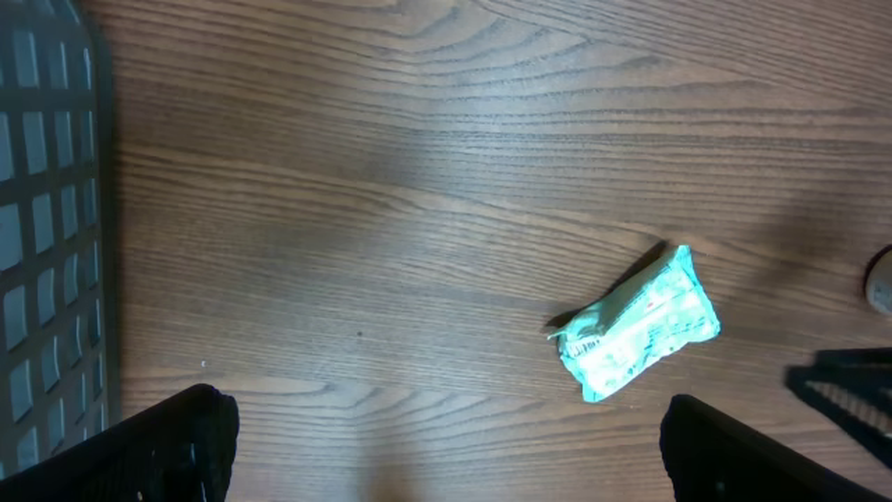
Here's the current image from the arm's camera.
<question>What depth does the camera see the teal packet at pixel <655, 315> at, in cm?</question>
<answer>Approx. 34.1 centimeters</answer>
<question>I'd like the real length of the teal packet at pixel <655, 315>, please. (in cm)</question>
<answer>Approx. 11.7 centimeters</answer>
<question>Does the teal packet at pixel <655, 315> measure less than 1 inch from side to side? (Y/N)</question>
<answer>N</answer>
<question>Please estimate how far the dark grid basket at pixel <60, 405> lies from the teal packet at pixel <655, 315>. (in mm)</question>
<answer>Approx. 378 millimeters</answer>
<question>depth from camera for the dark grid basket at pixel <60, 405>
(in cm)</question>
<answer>Approx. 23.6 centimeters</answer>
